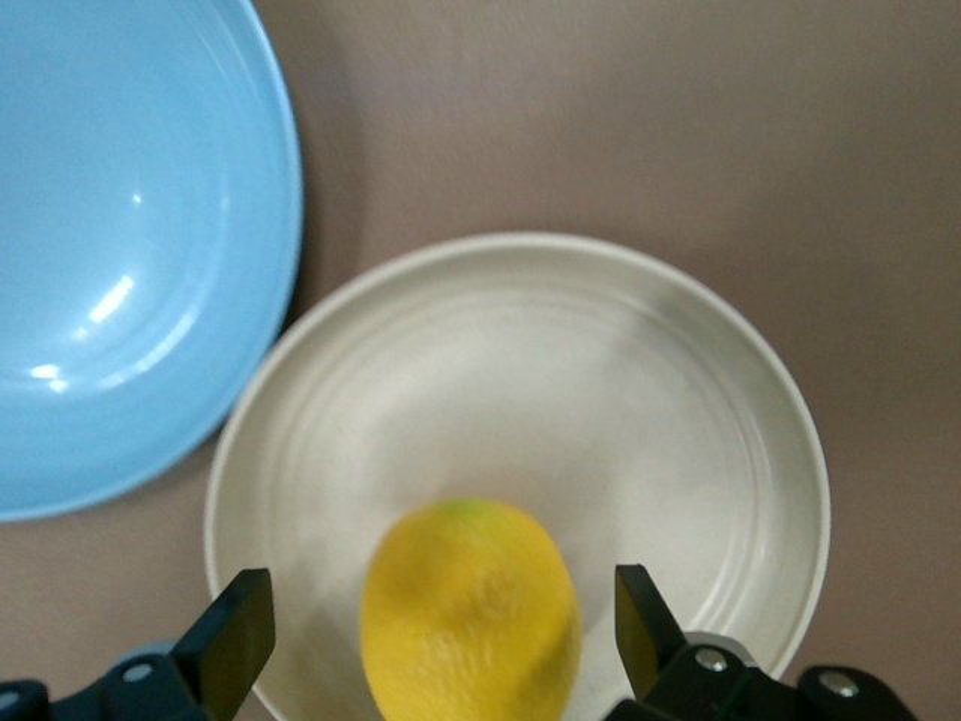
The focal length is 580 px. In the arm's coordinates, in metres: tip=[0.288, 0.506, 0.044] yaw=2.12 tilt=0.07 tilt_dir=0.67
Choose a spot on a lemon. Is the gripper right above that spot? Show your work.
Lemon: at (470, 607)
Where the gripper would land: (446, 574)
Gap right in the image ~ 0.007 m
Gap up in the image ~ 0.002 m
Image right, in the arm's axes = (cos(yaw), sin(yaw)) = (cos(2.12), sin(2.12)) = (-0.522, 0.853)
Image up, in the arm's axes = (-sin(yaw), cos(yaw)) = (-0.853, -0.522)
Move = gap right * image right + gap up * image up = 0.007 * (-0.522, 0.853) + 0.002 * (-0.853, -0.522) = (-0.005, 0.005) m
Goal = tip + move = (0.288, 0.506) + (-0.005, 0.005) = (0.283, 0.511) m
Distance to move = sqrt((-0.005)**2 + 0.005**2) = 0.007 m
Lined up (within 0.02 m)? 0.007 < 0.02, so yes
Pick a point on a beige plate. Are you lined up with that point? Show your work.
Beige plate: at (601, 376)
Where the gripper would land: (446, 574)
Gap right in the image ~ 0.046 m
Gap up in the image ~ 0.053 m
Image right, in the arm's axes = (cos(yaw), sin(yaw)) = (cos(2.12), sin(2.12)) = (-0.522, 0.853)
Image up, in the arm's axes = (-sin(yaw), cos(yaw)) = (-0.853, -0.522)
Move = gap right * image right + gap up * image up = 0.046 * (-0.522, 0.853) + 0.053 * (-0.853, -0.522) = (-0.069, 0.012) m
Goal = tip + move = (0.288, 0.506) + (-0.069, 0.012) = (0.219, 0.518) m
Distance to move = sqrt((-0.069)**2 + 0.012**2) = 0.070 m
Lined up (within 0.02 m)? 0.070 >= 0.02, so no
